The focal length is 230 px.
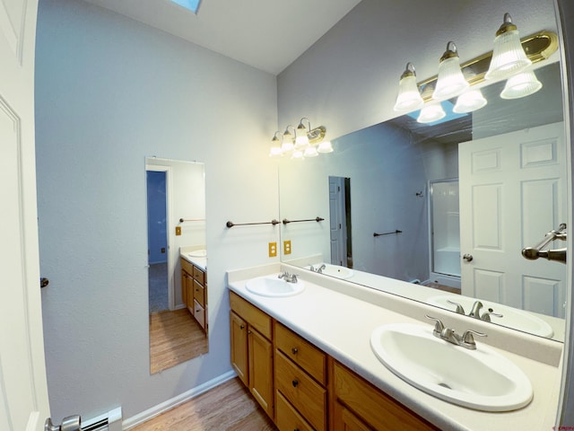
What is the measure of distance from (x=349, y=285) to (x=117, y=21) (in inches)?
86.6

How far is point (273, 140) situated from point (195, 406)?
6.83ft

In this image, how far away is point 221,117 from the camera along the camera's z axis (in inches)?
71.0

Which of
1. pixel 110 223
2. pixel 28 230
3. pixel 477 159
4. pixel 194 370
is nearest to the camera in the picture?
pixel 28 230

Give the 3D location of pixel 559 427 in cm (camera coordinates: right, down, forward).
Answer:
(41, 32, 34)

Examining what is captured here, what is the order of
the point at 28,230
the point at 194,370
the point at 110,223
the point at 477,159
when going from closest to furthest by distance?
the point at 28,230
the point at 477,159
the point at 110,223
the point at 194,370

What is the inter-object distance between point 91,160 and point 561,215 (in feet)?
7.19

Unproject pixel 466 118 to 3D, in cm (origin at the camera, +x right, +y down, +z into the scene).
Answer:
(80, -43, 101)

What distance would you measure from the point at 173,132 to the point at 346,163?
4.05 ft

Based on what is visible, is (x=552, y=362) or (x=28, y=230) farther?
(x=552, y=362)

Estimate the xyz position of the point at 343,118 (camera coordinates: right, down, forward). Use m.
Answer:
(0.39, -0.67, 1.57)

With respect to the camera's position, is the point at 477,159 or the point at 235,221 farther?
the point at 235,221

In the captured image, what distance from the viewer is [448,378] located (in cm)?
89

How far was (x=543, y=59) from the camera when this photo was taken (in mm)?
827

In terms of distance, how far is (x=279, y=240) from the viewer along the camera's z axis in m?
2.12

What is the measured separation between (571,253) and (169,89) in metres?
1.99

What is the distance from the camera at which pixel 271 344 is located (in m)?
1.33

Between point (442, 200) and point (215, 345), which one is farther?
point (215, 345)

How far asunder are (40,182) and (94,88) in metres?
0.62

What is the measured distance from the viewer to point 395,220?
1.35 meters

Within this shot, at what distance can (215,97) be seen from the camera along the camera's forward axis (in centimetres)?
178

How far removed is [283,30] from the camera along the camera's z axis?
1590mm

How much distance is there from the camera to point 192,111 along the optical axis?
1676 millimetres
